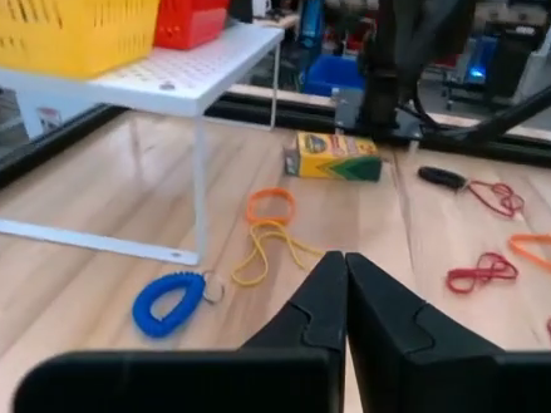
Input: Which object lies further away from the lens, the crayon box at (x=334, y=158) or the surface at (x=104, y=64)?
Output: the crayon box at (x=334, y=158)
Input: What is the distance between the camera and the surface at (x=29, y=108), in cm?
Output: approximately 172.3 cm
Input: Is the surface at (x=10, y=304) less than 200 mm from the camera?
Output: no
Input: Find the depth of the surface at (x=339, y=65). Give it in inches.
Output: approximately 73.8 in
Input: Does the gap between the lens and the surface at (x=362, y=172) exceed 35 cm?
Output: yes
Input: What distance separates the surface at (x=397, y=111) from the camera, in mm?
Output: approximately 567 mm
